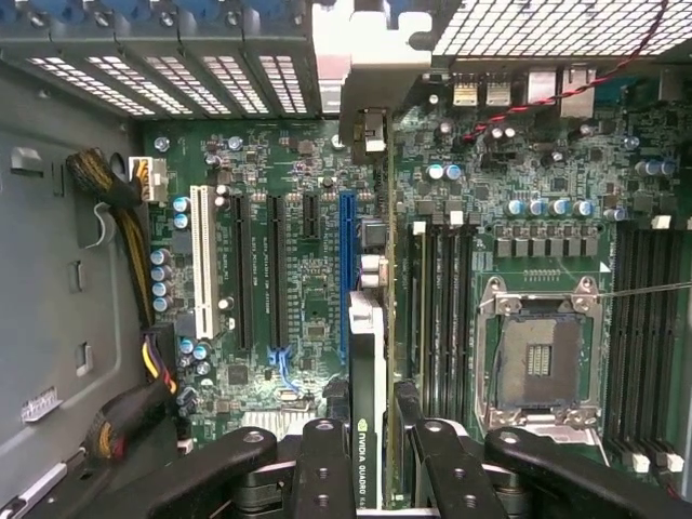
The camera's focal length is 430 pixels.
Operator: Which has the larger depth value, the point at (x=44, y=350) or the empty processor socket at (x=537, y=356)?
Robot: Measured from the camera, the farther of the point at (x=44, y=350) and the empty processor socket at (x=537, y=356) is the empty processor socket at (x=537, y=356).
Operator: Is the point at (x=613, y=116) set back farther from the camera than the point at (x=184, y=67)?
Robot: Yes.
Operator: How much farther away does the point at (x=576, y=356) sit than the point at (x=274, y=447)? A rough figure will do.
Robot: The depth of the point at (x=576, y=356) exceeds that of the point at (x=274, y=447) by 6 inches.
Operator: What's the depth to the green motherboard at (x=292, y=292)? A rough figure will do.
Robot: The green motherboard at (x=292, y=292) appears at a camera distance of 10 inches.
Operator: How far off is the point at (x=686, y=391) from whoever took this picture? A rough figure will do.
Robot: The distance from the camera to the point at (x=686, y=391) is 10 inches.
Operator: Work out how far the point at (x=413, y=203) is from the camera's viewpoint. A rough figure will do.
Robot: Looking through the camera, the point at (x=413, y=203) is about 10 inches away.
